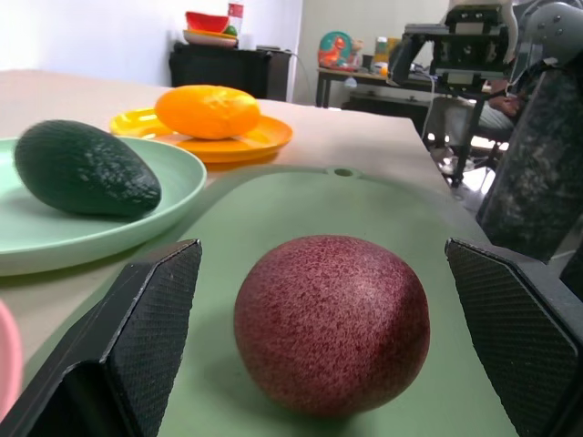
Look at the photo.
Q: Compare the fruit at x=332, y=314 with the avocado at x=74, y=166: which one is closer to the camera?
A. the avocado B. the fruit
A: B.
